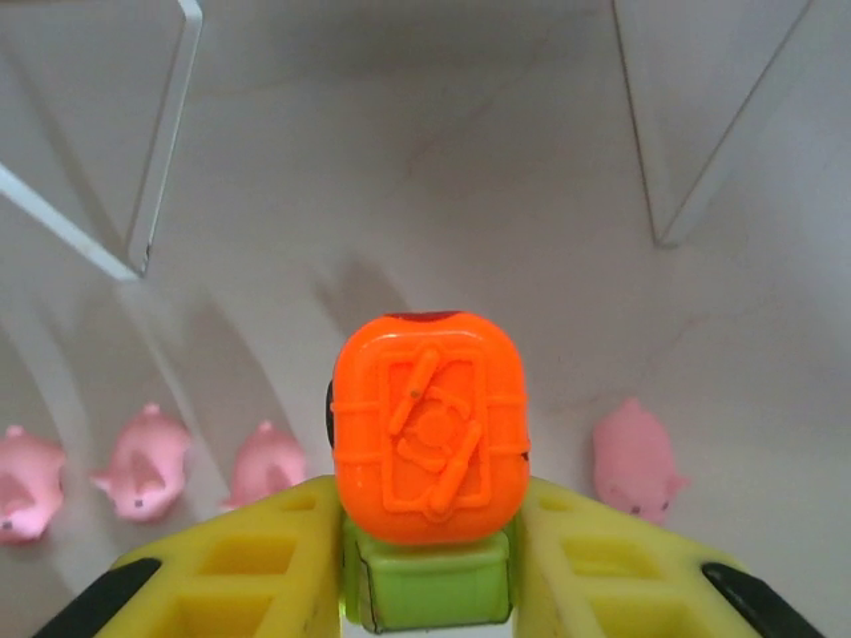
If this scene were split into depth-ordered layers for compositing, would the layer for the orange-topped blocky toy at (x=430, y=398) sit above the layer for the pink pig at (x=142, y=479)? yes
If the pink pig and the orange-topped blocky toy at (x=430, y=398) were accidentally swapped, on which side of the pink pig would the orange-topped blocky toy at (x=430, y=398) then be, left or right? left
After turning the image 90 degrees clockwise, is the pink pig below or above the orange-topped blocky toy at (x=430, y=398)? above
